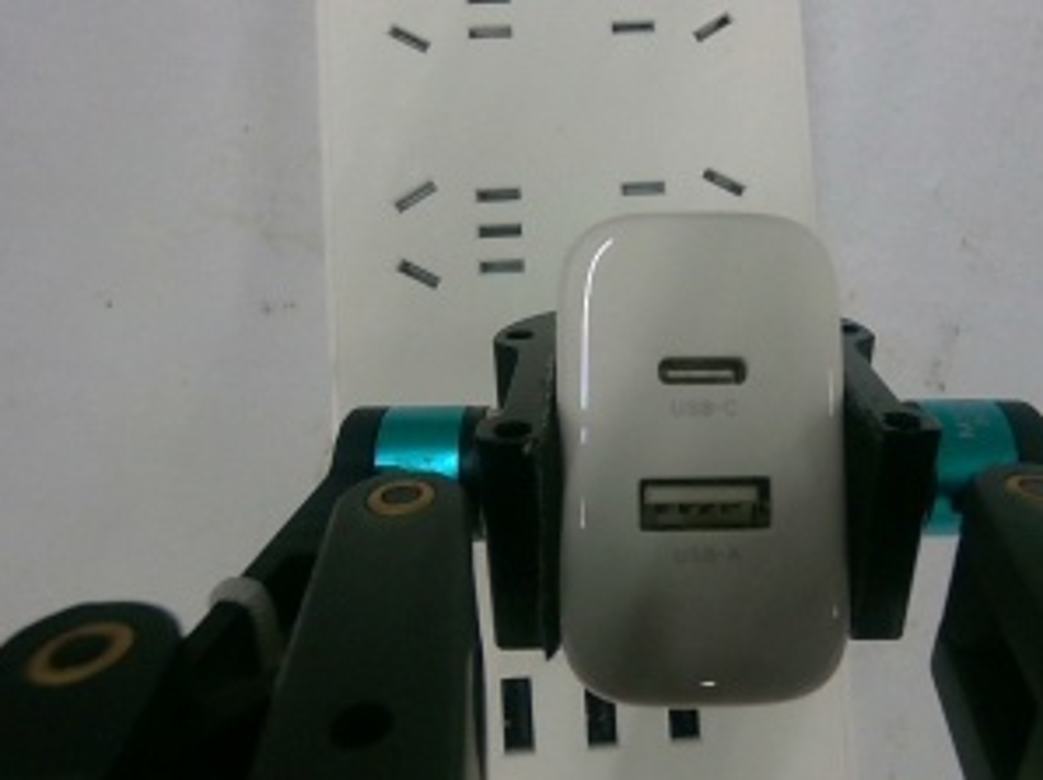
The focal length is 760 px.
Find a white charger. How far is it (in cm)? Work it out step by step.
Position in the image: (701, 351)
Edge pixels: (697, 214), (705, 704)
Span in the image = sqrt((705 - 697)^2 + (704 - 214)^2) = 490 px
Actual span: about 6.0 cm
Distance = focal length * actual span / span in the image = 760 * 6.0 / 490 = 9.3 cm
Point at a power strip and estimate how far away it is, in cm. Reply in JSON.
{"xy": [530, 117], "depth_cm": 13.2}
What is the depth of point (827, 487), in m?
0.090
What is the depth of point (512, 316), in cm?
13.0
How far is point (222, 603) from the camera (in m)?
0.071
